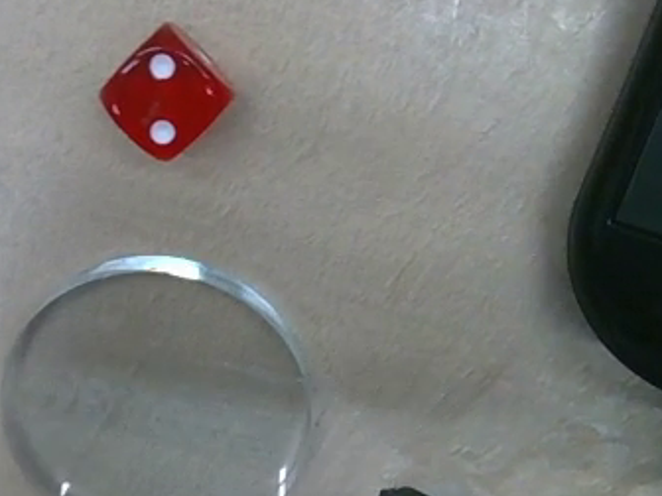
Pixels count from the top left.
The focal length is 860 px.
distance camera to point (259,495) (meters) = 0.18
distance camera to point (586,132) (meters) = 0.17
distance camera to point (515,148) (meters) = 0.16
distance camera to point (513,268) (meters) = 0.17
distance camera to point (66,48) (meters) = 0.15
distance camera to point (536,10) (meters) = 0.16
distance from camera to point (597,256) (meters) = 0.16
direct distance point (536,10)–point (586,132) (meters) = 0.02
